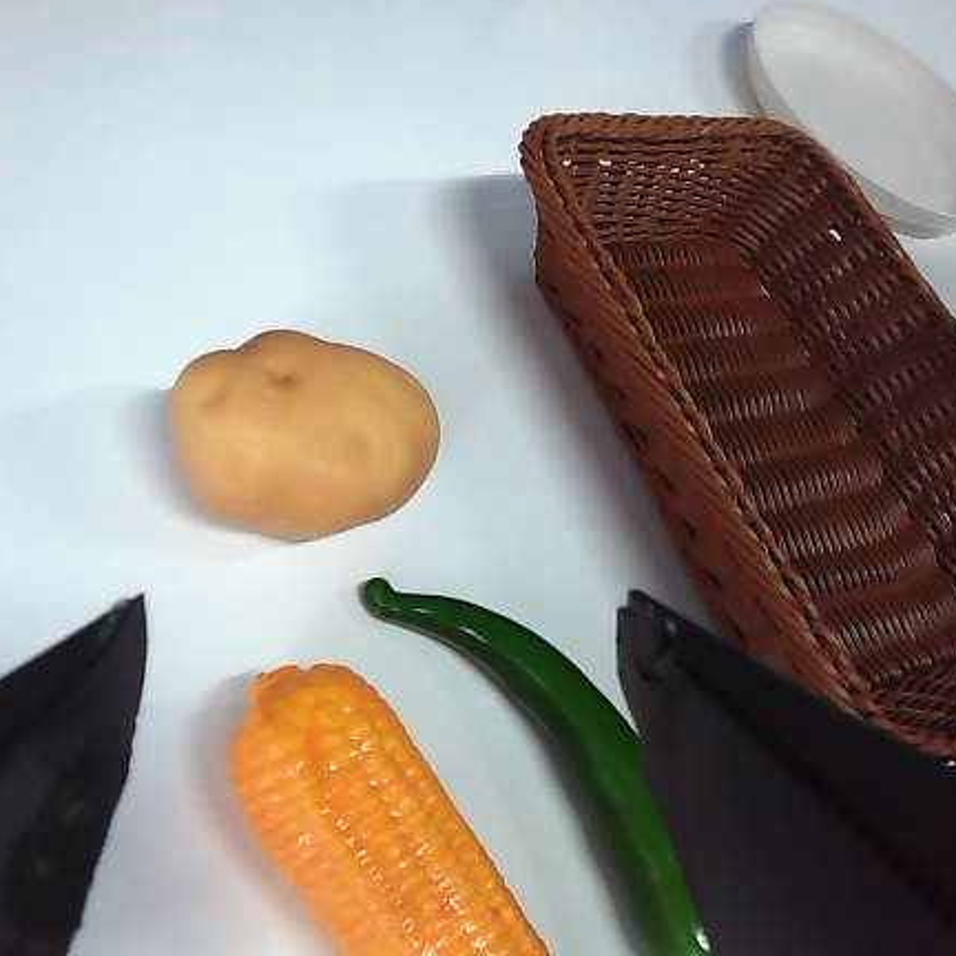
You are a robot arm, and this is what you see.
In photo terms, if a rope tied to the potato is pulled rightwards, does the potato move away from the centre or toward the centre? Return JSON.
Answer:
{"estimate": "toward the centre"}
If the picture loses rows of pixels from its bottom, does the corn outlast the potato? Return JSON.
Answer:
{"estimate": "no"}
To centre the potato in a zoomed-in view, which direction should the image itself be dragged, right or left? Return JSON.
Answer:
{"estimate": "right"}
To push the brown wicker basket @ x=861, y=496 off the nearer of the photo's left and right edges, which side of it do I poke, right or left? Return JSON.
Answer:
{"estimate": "left"}
